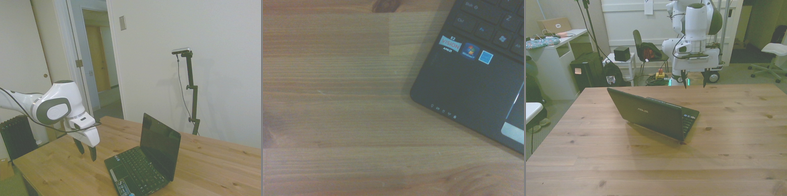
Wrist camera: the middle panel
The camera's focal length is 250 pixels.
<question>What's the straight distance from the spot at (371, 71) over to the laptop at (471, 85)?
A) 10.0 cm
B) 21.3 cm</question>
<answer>A</answer>
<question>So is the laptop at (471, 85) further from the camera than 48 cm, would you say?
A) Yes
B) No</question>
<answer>B</answer>
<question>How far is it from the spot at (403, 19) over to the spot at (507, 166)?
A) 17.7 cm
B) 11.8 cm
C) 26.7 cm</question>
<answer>A</answer>
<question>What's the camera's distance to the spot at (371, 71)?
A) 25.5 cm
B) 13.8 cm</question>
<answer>A</answer>
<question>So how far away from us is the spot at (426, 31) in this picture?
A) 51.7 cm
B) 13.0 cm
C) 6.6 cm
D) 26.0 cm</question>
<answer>D</answer>
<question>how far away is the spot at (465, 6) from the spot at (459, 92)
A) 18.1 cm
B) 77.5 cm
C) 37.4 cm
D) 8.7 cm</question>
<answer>D</answer>
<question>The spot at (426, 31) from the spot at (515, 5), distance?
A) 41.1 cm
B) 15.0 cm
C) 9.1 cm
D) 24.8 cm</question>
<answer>C</answer>
